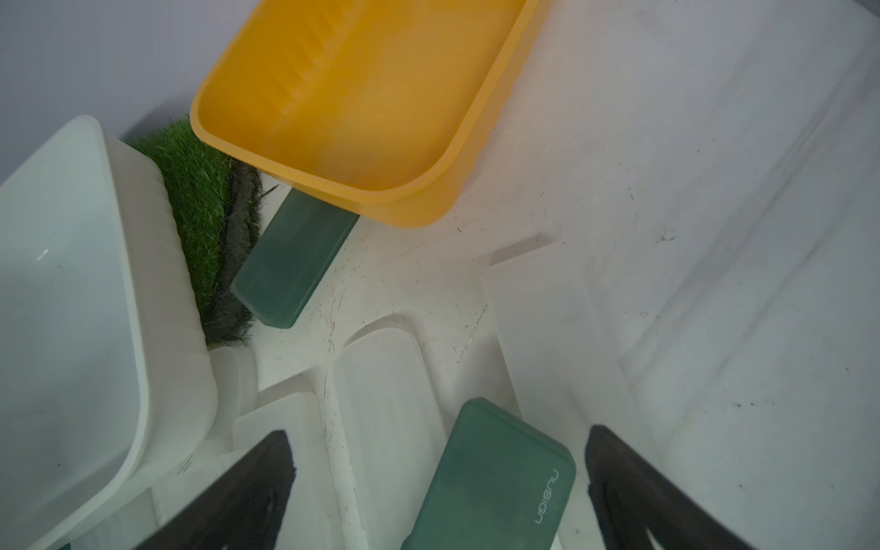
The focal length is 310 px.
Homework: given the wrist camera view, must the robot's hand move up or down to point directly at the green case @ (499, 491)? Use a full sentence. The gripper, to aim squarely at the green case @ (499, 491), must move in the image down.
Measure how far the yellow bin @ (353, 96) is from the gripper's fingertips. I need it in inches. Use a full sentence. The yellow bin is located 13.3 inches from the end effector's fingertips.
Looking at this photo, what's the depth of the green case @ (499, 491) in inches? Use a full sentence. The range from the camera to the green case @ (499, 491) is 7.0 inches.
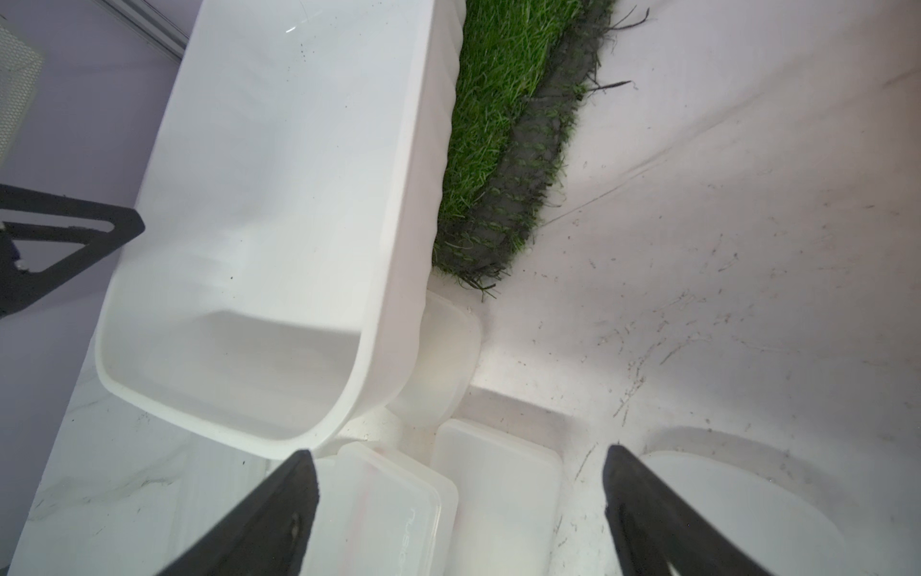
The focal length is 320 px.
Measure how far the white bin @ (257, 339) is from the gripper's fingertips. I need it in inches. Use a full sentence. The white bin @ (257, 339) is located 9.2 inches from the end effector's fingertips.
